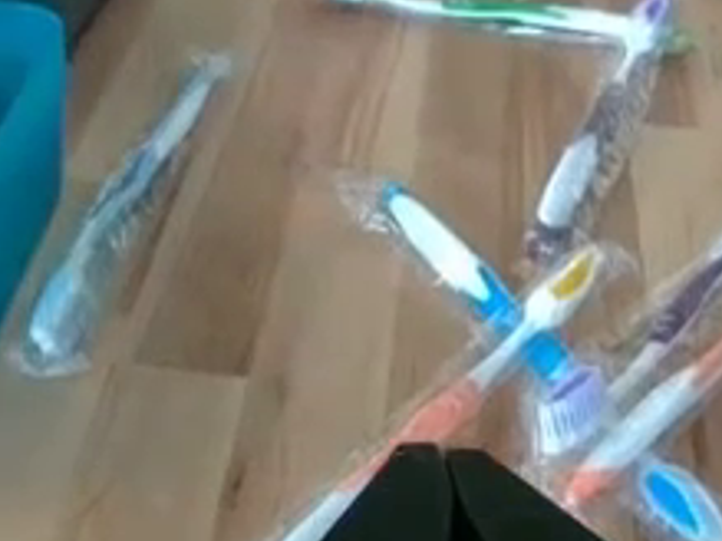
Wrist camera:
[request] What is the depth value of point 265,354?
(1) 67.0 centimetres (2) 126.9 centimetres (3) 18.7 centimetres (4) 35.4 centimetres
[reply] 4
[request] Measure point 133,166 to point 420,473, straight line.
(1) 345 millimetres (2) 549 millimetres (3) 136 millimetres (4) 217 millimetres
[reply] 1
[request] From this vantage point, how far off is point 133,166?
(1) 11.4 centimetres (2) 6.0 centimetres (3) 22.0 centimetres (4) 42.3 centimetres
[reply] 4
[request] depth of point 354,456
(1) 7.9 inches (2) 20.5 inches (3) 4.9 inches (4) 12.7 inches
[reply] 4
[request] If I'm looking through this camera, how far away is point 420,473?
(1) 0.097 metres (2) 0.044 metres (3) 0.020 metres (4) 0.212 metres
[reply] 1
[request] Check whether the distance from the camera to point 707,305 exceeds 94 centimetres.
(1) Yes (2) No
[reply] 2
